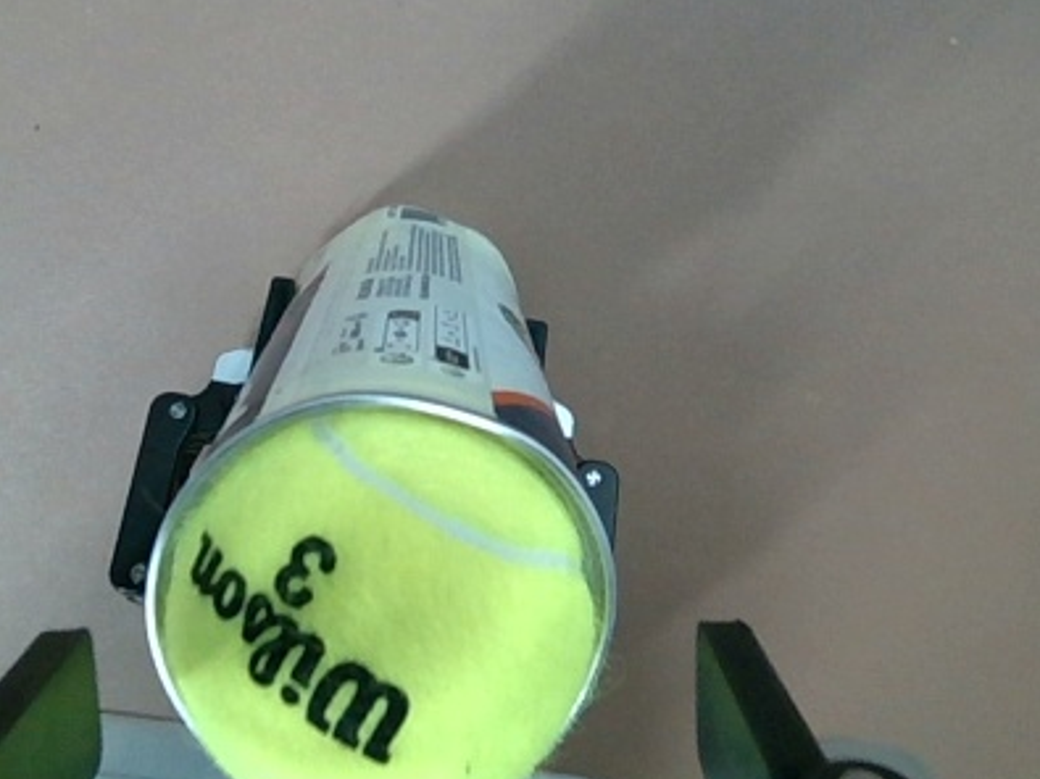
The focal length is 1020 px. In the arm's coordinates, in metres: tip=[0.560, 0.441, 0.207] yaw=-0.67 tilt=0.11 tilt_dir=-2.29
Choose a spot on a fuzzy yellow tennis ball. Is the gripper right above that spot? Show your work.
Fuzzy yellow tennis ball: pixel (383, 625)
Spot straight below the gripper: (400, 643)
Error right in the picture ≈ -0.002 m
Error up in the picture ≈ 0.010 m
Picture right, in the arm's axes = (cos(yaw), sin(yaw)) = (cos(-0.67), sin(-0.67)) = (0.784, -0.621)
Picture up, in the arm's axes = (-sin(yaw), cos(yaw)) = (0.621, 0.784)
Move = error right × picture right + error up × picture up = -0.002 × (0.784, -0.621) + 0.010 × (0.621, 0.784) = (0.005, 0.009) m
Goal = tip + move = (0.560, 0.441) + (0.005, 0.009) = (0.565, 0.450) m
Distance to move = √(0.005² + 0.009²) = 0.010 m
Lined up (within 0.02 m)? 0.010 < 0.02, so yes
